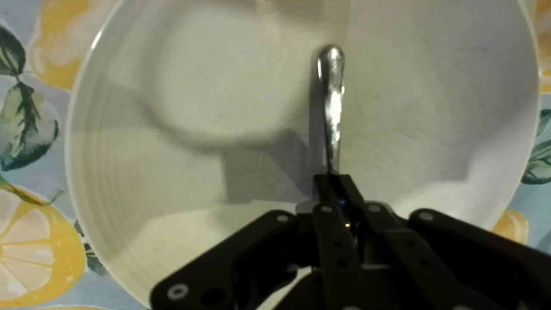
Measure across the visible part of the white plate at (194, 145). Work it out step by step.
True span ≈ 21.2 cm
Edges: (66, 151), (528, 151)
Apparent span = 528 - 66 = 462 px
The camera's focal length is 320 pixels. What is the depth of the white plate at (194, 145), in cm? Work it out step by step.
Depth = focal length · true span / apparent span = 320 · 21.2 / 462 = 14.7 cm
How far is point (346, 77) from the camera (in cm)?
14.9
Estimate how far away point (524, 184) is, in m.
0.214
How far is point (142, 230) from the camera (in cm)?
14.9
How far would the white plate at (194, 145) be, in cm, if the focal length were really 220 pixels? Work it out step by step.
Depth = focal length · true span / apparent span = 220 · 21.2 / 462 = 10.1 cm
